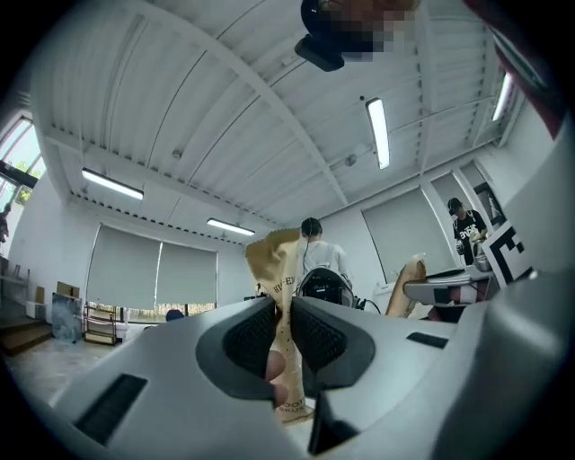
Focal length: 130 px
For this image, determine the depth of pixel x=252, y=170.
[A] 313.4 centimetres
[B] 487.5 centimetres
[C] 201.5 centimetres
C
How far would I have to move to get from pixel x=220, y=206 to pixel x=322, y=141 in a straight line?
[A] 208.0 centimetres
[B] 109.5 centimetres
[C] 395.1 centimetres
A
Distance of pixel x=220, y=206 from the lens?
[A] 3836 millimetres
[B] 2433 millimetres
B
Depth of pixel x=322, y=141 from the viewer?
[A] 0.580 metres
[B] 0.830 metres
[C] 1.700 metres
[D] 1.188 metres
C
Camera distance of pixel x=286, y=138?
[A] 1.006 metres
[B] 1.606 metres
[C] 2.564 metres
B
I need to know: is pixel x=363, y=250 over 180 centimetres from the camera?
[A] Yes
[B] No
A
